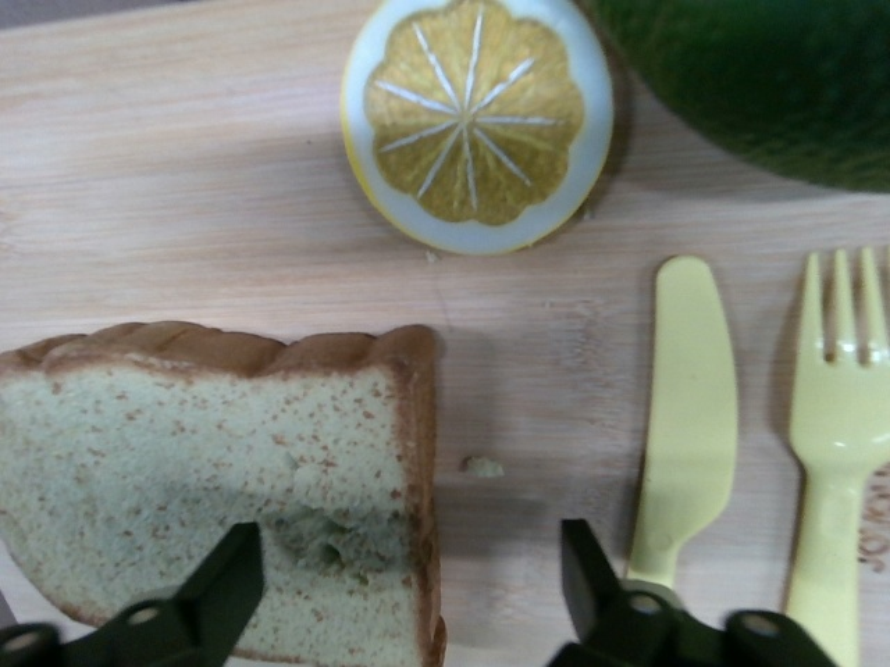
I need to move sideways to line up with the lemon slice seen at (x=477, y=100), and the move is 1.7 cm right.
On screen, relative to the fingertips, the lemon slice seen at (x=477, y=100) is higher.
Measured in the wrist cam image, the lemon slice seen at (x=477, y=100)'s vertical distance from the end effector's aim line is 11.5 cm up.
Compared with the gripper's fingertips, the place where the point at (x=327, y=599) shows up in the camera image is lower.
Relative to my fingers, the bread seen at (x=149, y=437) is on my left.
